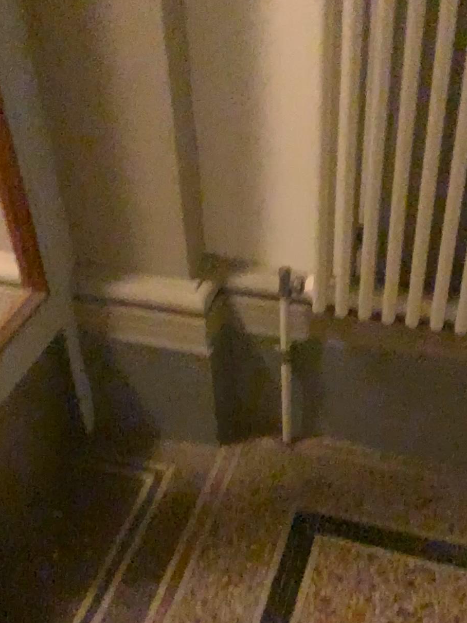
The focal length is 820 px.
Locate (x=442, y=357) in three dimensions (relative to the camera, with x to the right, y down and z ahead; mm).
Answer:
(436, 97, 1700)

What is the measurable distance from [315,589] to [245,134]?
894mm

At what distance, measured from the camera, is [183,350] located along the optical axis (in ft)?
5.84

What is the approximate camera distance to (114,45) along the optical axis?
4.81 feet

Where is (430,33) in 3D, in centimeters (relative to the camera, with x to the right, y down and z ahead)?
(30, -42, 126)

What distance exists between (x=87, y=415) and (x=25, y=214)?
0.56 meters

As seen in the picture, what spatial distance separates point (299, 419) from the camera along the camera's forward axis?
1.91m

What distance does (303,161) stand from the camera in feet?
5.25

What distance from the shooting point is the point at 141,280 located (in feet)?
5.69

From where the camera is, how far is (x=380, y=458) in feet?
6.05

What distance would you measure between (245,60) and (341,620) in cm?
105

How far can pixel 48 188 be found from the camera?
160 centimetres

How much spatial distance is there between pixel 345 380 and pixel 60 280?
2.16 feet

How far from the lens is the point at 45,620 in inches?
60.5

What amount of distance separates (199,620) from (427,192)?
2.96 feet

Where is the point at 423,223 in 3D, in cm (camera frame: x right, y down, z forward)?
(36, -17, 154)

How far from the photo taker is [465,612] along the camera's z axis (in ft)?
4.96

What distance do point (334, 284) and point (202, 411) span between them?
48 centimetres
